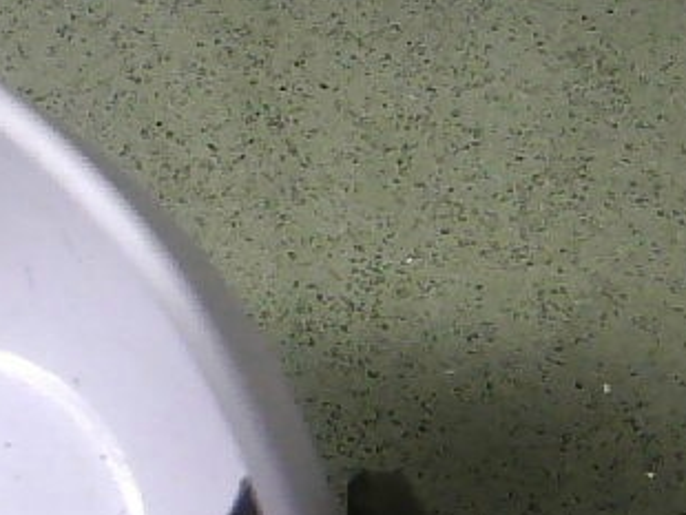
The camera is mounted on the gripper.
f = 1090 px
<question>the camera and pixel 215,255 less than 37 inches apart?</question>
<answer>Yes.</answer>
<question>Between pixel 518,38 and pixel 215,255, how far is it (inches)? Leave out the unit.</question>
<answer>5.8</answer>
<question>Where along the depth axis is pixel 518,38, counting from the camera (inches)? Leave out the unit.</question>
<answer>16.9</answer>
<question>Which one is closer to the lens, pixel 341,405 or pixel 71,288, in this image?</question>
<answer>pixel 71,288</answer>
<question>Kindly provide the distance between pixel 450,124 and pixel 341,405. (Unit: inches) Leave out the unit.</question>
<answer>4.6</answer>
